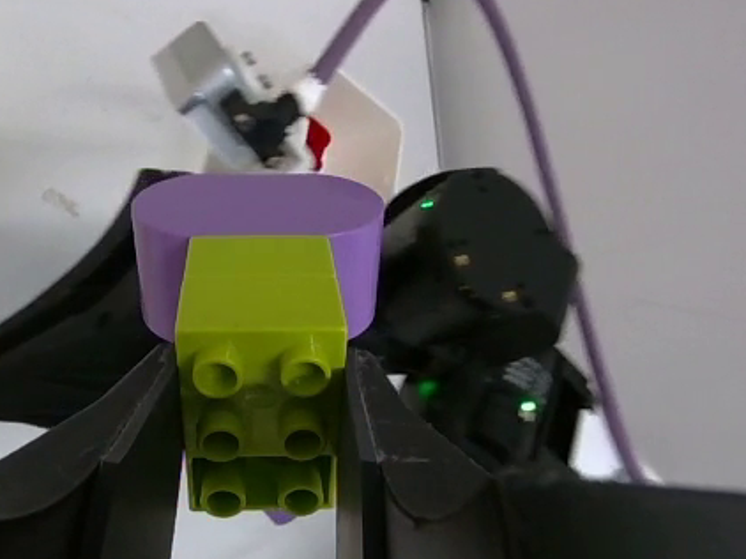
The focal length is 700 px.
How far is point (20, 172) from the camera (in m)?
0.482
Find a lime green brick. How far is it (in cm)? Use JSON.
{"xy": [260, 324], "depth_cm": 12.8}
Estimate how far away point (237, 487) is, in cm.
14.0
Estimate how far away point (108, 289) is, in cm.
26.4
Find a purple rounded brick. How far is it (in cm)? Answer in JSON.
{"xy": [193, 206], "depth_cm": 17.1}
